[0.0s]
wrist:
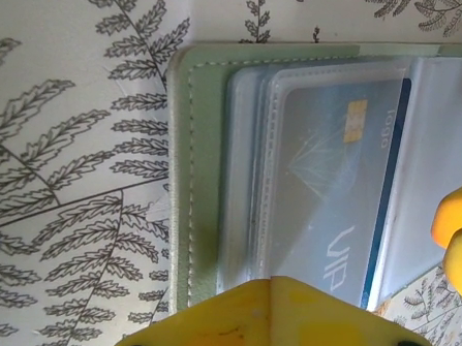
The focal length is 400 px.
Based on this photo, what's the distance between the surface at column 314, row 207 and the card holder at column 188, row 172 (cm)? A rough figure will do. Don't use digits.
Four centimetres

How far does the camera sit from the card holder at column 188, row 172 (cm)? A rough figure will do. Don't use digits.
Eight centimetres

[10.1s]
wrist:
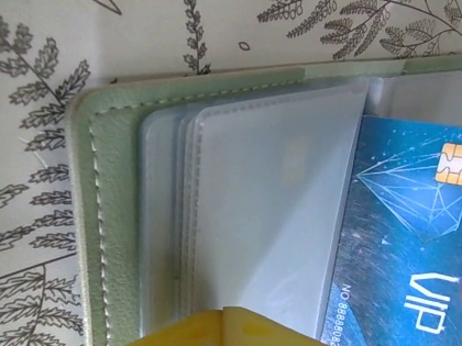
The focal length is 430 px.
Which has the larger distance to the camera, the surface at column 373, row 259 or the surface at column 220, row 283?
The surface at column 373, row 259

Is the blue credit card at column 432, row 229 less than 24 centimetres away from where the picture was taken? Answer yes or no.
Yes

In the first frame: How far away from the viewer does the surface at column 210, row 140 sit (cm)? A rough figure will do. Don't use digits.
Eight centimetres

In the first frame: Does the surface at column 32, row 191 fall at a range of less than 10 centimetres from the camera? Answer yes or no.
Yes

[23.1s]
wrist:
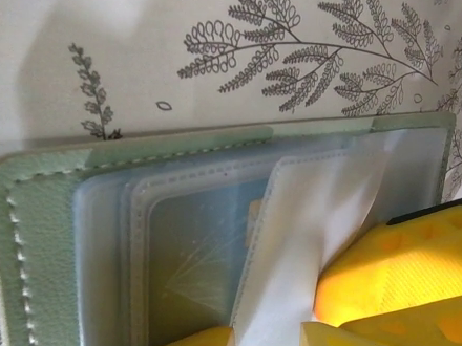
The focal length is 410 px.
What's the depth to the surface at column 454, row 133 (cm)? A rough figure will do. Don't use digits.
Seventeen centimetres

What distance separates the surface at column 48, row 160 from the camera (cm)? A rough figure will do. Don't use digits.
Seven centimetres

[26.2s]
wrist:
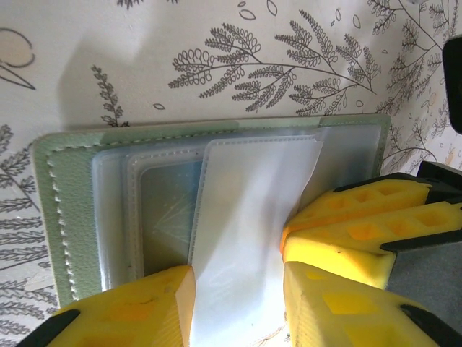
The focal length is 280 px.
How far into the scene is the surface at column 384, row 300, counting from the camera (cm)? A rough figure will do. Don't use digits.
Seven centimetres

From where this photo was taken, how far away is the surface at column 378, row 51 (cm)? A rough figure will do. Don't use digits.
Thirteen centimetres

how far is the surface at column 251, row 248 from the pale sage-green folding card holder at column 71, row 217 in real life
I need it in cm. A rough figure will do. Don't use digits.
Seven centimetres

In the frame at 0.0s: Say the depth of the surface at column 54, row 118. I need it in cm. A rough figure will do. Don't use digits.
Seven centimetres

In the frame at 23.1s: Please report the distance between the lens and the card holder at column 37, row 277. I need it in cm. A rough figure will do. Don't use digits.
Seven centimetres

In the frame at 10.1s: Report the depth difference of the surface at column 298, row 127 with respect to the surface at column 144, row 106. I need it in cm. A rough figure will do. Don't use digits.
Two centimetres

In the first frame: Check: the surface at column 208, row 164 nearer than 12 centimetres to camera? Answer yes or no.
Yes

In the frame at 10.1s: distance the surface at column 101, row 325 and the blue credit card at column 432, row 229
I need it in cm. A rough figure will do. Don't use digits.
Nine centimetres

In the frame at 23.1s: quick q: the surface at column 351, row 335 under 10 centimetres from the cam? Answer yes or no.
Yes

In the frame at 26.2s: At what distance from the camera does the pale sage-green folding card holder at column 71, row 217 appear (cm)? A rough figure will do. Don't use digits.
Seven centimetres

